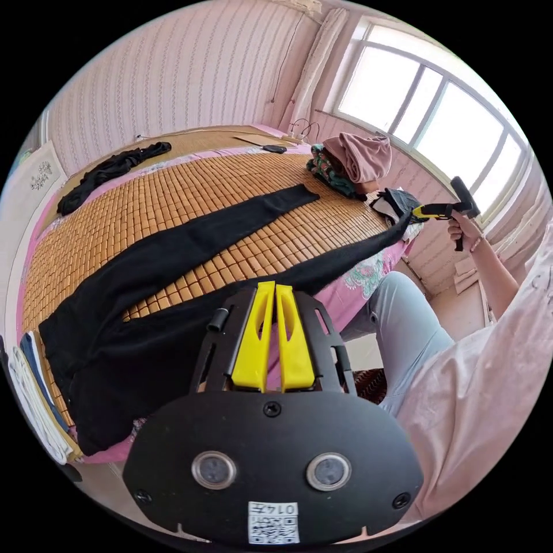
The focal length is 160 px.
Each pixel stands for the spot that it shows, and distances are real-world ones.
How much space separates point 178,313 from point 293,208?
49.5 cm

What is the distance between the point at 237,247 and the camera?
0.423 m

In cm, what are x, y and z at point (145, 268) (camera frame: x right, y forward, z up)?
(-31.3, 30.6, 3.1)

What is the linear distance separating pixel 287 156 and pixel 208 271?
981 mm

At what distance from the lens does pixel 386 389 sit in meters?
0.334

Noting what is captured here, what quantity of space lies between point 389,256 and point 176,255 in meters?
0.754

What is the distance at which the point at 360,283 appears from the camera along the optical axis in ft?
1.542

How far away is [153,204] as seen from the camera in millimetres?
438

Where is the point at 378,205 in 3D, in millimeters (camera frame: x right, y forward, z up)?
(541, 725, 410)

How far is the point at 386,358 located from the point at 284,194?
0.668 metres

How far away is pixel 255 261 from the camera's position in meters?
0.413

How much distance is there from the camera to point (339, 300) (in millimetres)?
419

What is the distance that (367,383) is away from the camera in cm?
42.2

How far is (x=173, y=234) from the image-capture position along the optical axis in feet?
1.279

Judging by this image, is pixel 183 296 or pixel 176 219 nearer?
pixel 183 296

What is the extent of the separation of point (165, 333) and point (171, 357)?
47 mm

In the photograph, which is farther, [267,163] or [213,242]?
[267,163]

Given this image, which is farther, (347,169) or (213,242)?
(347,169)

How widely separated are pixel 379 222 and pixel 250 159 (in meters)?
0.772

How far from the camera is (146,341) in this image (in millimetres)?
233

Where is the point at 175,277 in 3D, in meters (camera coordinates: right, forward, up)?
(-0.237, 0.331, 0.009)

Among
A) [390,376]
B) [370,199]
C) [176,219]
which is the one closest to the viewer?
[390,376]

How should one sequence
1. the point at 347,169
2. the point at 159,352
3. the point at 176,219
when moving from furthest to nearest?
the point at 347,169 > the point at 176,219 > the point at 159,352
